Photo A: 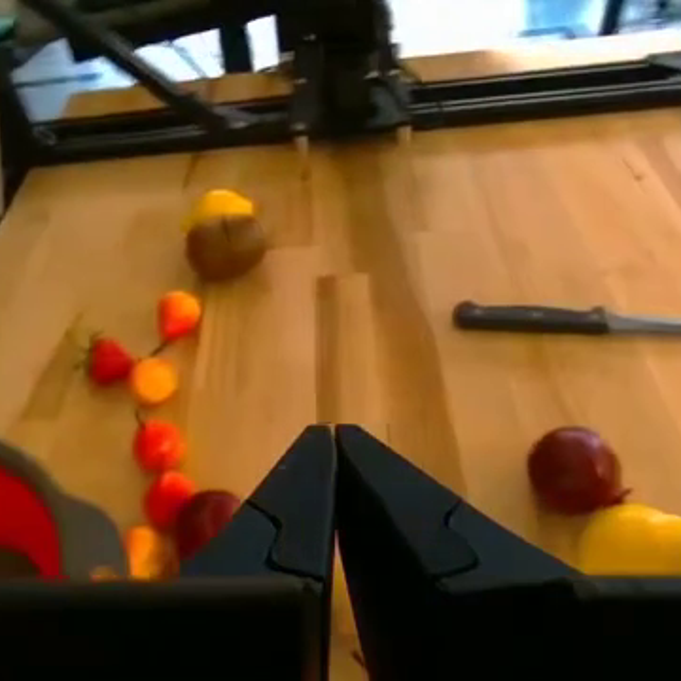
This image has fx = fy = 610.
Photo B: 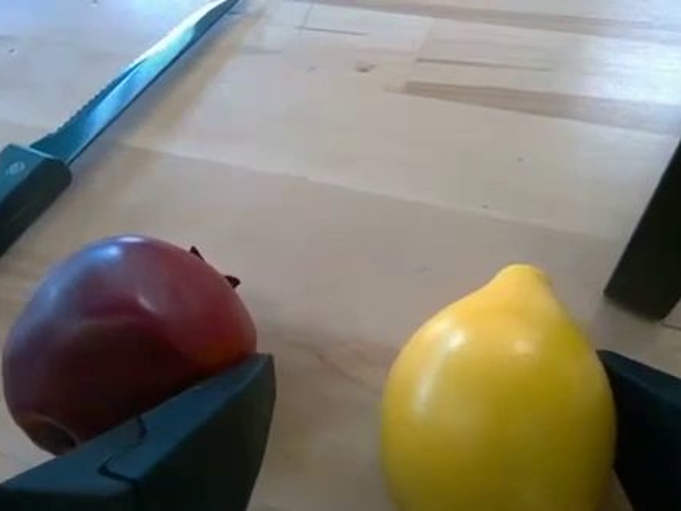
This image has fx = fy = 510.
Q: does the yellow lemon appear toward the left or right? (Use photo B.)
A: right
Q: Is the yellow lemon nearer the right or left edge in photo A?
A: left
